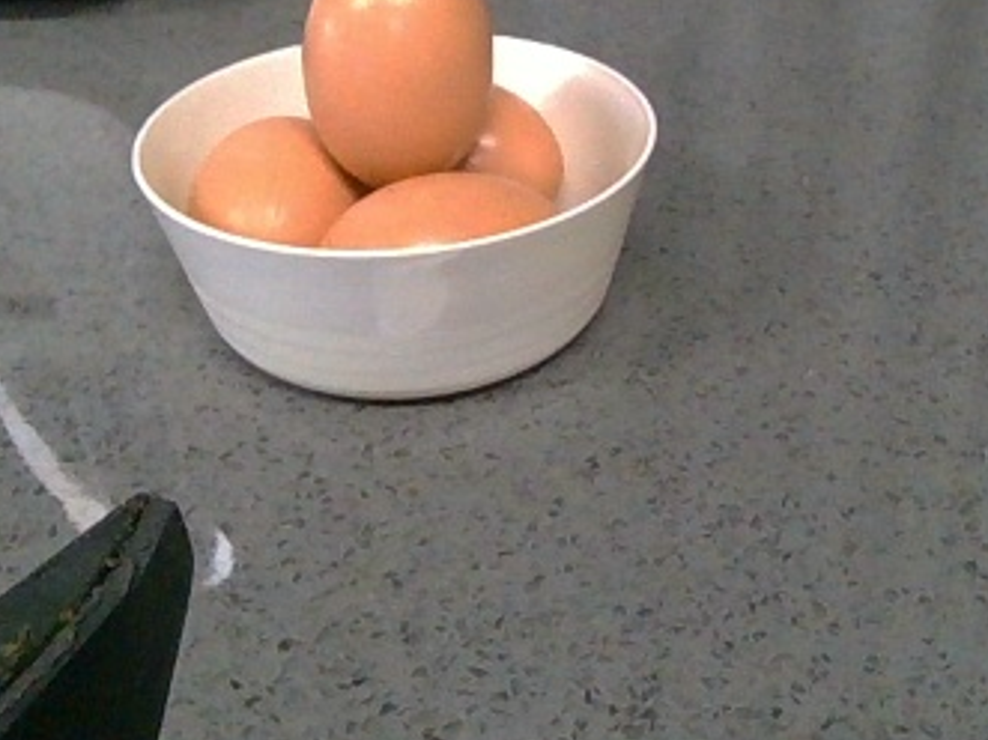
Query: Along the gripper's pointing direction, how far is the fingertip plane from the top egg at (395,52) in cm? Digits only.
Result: 16.3
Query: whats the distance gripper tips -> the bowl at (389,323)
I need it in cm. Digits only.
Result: 14.1
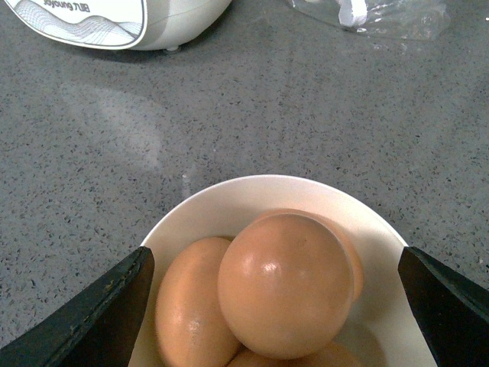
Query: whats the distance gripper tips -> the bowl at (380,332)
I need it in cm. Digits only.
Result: 6.7
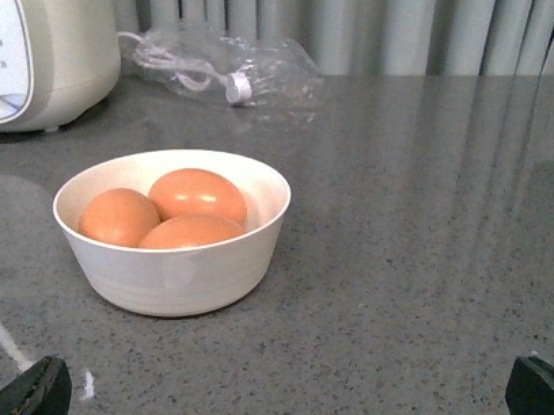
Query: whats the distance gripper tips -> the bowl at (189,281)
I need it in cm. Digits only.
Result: 13.9
